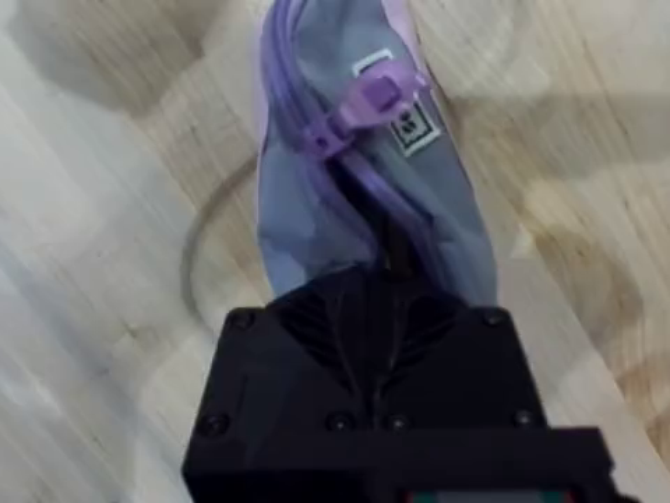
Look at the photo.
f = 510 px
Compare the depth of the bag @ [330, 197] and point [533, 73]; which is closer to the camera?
The bag @ [330, 197].
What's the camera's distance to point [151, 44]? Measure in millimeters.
251 mm.
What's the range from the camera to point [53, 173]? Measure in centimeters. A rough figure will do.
27 cm.
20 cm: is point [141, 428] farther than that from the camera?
Yes.
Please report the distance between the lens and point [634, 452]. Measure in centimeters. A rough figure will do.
28 cm.
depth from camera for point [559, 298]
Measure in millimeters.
259 mm.
